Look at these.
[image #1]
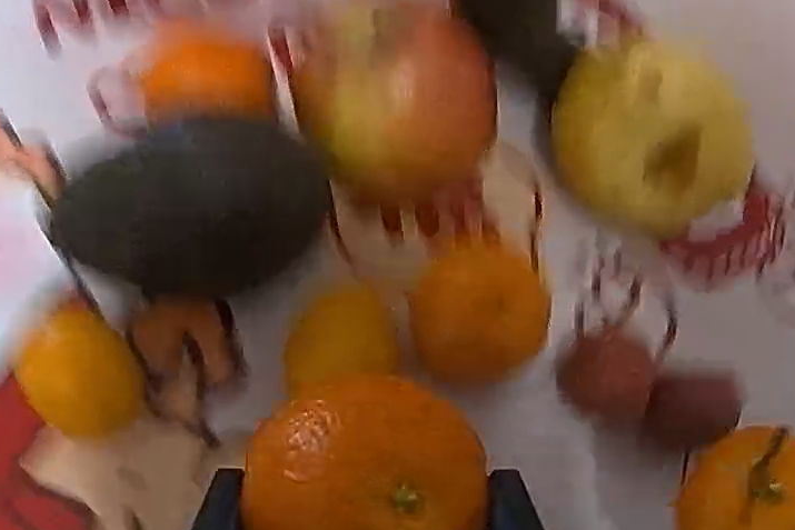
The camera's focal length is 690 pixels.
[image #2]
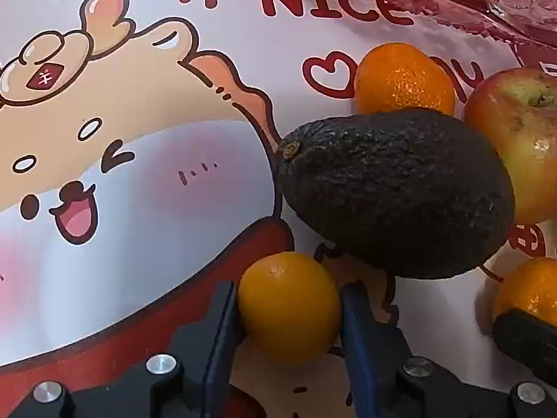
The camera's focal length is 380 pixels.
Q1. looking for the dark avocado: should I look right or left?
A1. right

